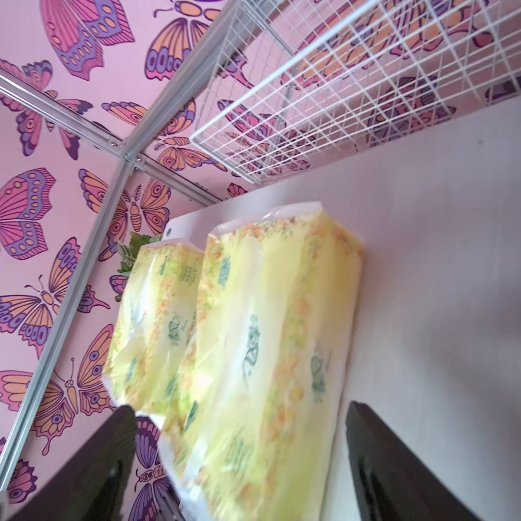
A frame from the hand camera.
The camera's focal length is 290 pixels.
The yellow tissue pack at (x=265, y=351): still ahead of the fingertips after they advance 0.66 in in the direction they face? Yes.
